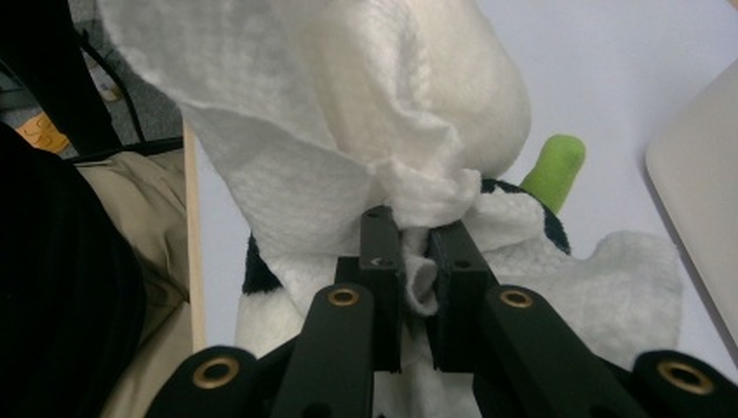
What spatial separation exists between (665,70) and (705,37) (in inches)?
2.60

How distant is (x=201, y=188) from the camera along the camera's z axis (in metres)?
0.264

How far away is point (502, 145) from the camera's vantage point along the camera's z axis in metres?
0.126

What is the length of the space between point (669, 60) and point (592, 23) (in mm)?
72

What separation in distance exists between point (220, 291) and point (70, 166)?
0.243 metres

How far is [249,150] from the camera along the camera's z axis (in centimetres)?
8.4

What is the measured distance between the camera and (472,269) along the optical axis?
74mm

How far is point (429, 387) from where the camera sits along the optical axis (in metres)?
0.088

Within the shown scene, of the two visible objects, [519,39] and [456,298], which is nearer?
[456,298]

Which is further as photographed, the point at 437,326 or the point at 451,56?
the point at 451,56

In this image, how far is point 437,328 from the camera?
82 mm

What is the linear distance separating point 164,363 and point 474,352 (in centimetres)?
34.2

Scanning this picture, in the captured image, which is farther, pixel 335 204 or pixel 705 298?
pixel 705 298

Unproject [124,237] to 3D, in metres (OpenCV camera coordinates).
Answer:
(-0.223, 0.026, 0.344)

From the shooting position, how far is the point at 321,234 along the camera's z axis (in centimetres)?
9.9

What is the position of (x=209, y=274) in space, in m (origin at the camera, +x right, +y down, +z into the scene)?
(-0.100, 0.041, 0.237)

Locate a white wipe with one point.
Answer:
(348,148)

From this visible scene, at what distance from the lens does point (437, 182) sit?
0.094 m
